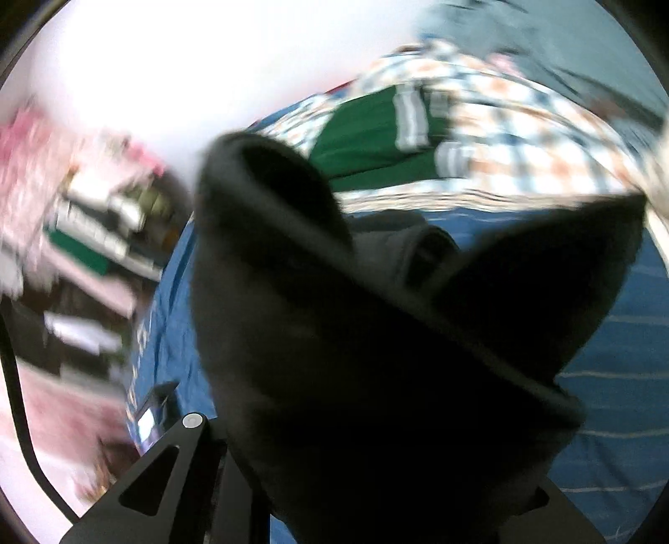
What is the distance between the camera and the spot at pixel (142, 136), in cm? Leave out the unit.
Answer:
97.9
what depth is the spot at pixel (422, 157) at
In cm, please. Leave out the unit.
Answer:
33.8
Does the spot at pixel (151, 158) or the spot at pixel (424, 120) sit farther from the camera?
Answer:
spot at pixel (151, 158)
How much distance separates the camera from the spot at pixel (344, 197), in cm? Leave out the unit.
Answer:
38.4
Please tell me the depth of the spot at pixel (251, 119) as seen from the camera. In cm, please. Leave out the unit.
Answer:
93.0
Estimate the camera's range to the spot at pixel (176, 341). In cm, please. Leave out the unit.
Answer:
48.4
